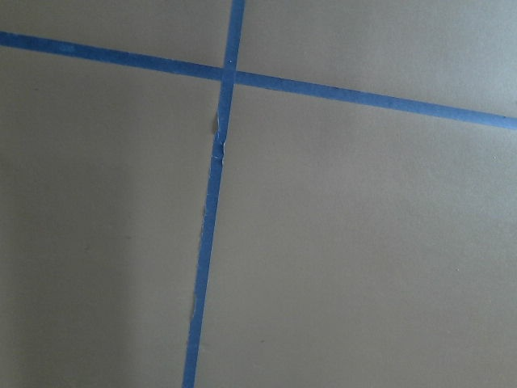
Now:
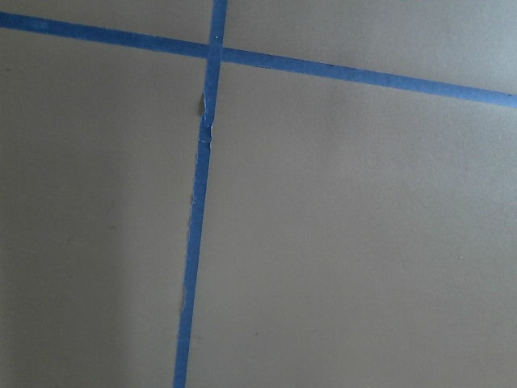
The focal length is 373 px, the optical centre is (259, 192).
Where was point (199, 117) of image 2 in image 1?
[213, 135]
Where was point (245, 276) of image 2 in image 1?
[252, 286]
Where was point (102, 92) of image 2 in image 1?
[123, 111]
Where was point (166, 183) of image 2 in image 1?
[181, 196]
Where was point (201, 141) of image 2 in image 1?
[214, 157]
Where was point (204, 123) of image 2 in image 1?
[217, 140]
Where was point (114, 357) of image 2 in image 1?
[126, 362]
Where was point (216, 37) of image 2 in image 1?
[230, 61]
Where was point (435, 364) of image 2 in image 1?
[434, 373]
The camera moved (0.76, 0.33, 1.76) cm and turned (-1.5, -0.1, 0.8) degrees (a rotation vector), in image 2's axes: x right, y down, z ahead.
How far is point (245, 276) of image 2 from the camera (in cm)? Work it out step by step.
Same point in image 1: (252, 286)
Lens distortion: small
Without the rotation = (252, 286) rotated by (1.5, 0.1, -0.8) degrees = (254, 276)
Parallax in x = 254 - 245 = 9 px, too small to triangulate
Depth by eye ≈ 30.7 cm
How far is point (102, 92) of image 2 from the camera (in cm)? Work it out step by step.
Same point in image 1: (123, 111)
Lens distortion: small
Without the rotation = (123, 111) rotated by (1.5, 0.1, -0.8) degrees = (122, 103)
Parallax in x = 122 - 102 = 20 px
Pixels from centre = 122 - 259 = -137 px
Depth = (focal length · move right - pixels from centre · move ahead) / parallax = (373 · 0.76 - (-137) · 1.76) / 20 = (283.48 - (-241.12)) / 20 = 524.6 / 20 = 26.2 cm
